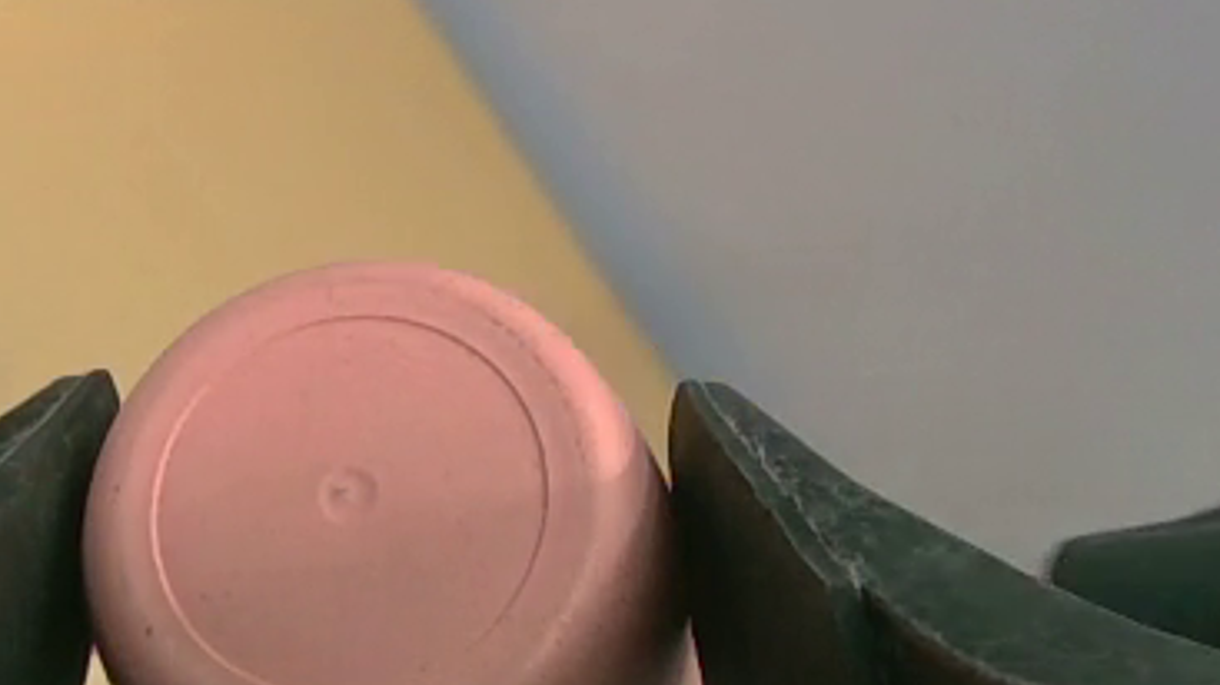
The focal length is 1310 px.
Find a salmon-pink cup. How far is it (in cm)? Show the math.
Position in the image: (390, 633)
Edges: (108, 672), (672, 579)
Span in the image = sqrt((672 - 108)^2 + (672 - 579)^2) = 572 px
Real span: about 5.1 cm
Depth = focal length * real span / span in the image = 1310 * 5.1 / 572 = 11.7 cm
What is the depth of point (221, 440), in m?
0.120
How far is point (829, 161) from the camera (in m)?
0.778
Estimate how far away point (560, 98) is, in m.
0.899
